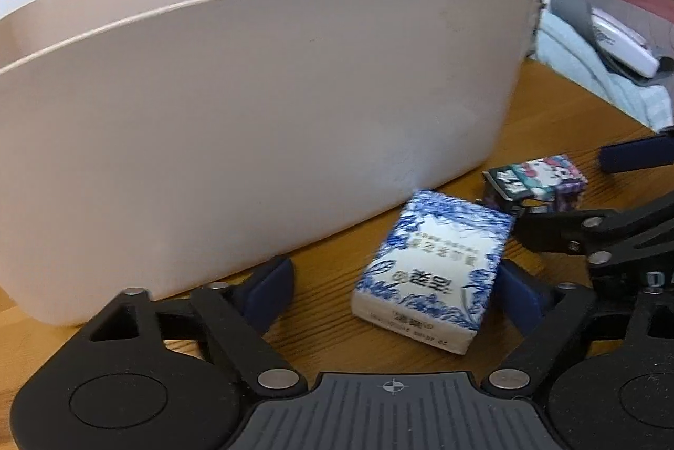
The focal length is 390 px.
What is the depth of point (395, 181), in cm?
17.1
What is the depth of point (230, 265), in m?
0.142
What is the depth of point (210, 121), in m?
0.099
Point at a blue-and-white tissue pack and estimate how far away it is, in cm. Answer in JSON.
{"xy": [426, 285], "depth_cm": 13.4}
